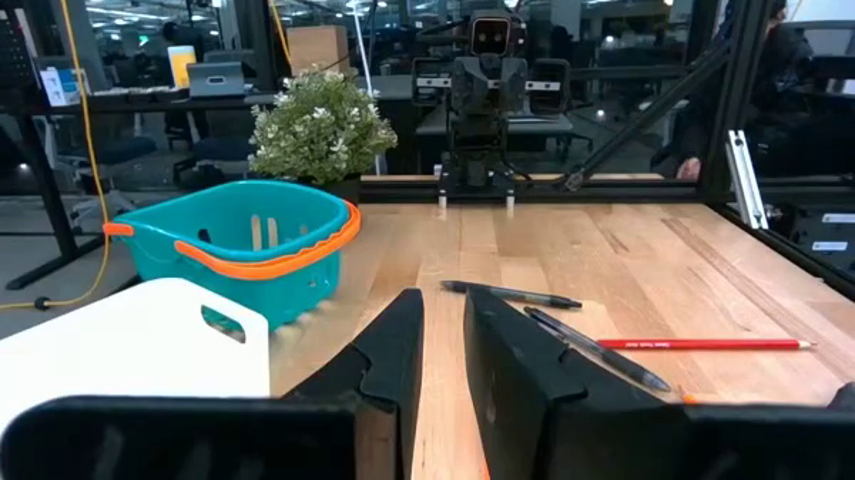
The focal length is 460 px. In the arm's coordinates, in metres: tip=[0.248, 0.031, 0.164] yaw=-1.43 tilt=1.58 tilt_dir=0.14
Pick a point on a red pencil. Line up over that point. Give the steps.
Red pencil: at (616, 343)
Going straight down, the gripper lands: below the picture
Gap right in the picture ≈ 0.162 m
Gap up in the picture ≈ 0.236 m
Picture right, in the arm's axes = (cos(yaw), sin(yaw)) = (cos(-1.43), sin(-1.43)) = (0.140, -0.990)
Picture up, in the arm's axes = (-sin(yaw), cos(yaw)) = (0.990, 0.140)
Move = gap right * picture right + gap up * picture up = 0.162 * (0.140, -0.990) + 0.236 * (0.990, 0.140) = (0.256, -0.127) m
Target = tip + move = (0.248, 0.031) + (0.256, -0.127) = (0.504, -0.096) m
Distance to move = sqrt(0.256^2 + (-0.127)^2) = 0.286 m
Lined up before the move (within 0.02 m)? 0.286 >= 0.02, so no
